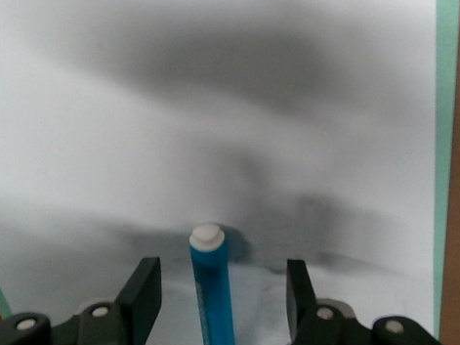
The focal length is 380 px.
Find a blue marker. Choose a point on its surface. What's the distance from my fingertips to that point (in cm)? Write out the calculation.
Where the fingertips would meet: at (225, 280), depth ≈ 16.4 cm
Blue marker: at (207, 243), depth ≈ 15.9 cm
Ahead = object depth - fingertip depth = 15.9 - 16.4 = -0.5 cm
Right of the fingertips ≈ -0.7 cm
Down from the fingertips ≈ -1.7 cm
Straight-line distance = √(ahead² + right² + down²) = √((-0.5)² + (-0.7)² + (-1.7)²) = 1.9 cm
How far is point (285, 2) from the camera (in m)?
0.136
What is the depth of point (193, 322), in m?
0.190
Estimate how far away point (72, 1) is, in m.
0.138
